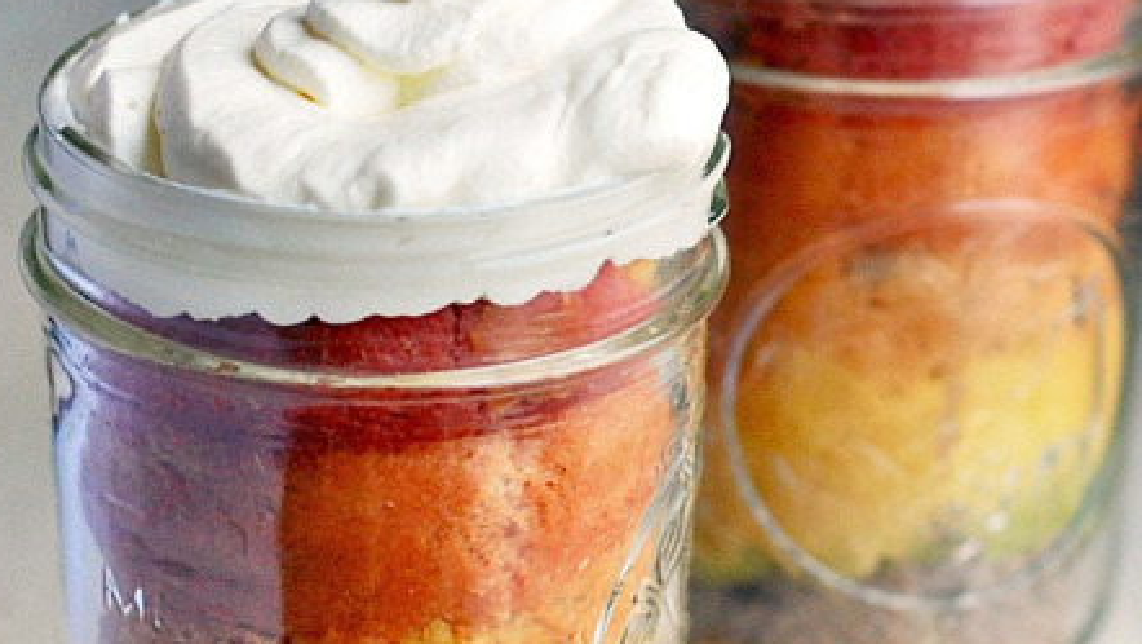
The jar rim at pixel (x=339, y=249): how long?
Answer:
6.5 centimetres
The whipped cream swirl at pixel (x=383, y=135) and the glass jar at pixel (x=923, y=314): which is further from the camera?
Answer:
the glass jar
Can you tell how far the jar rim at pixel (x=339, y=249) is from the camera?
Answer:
36.5 centimetres
